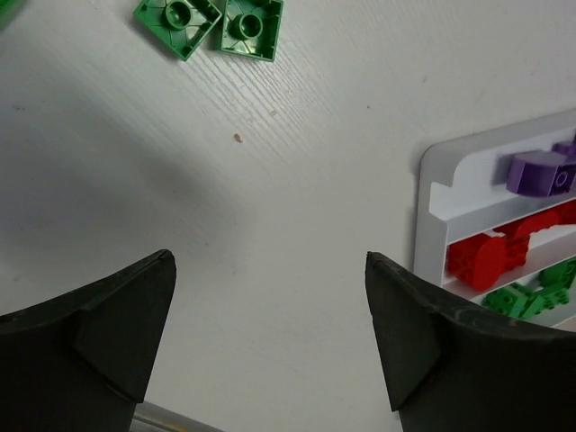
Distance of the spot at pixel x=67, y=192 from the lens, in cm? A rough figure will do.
21 cm from the camera.
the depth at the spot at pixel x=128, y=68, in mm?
The spot at pixel x=128, y=68 sits about 197 mm away.
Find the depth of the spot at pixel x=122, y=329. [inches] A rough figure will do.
The spot at pixel x=122, y=329 sits about 4 in away.
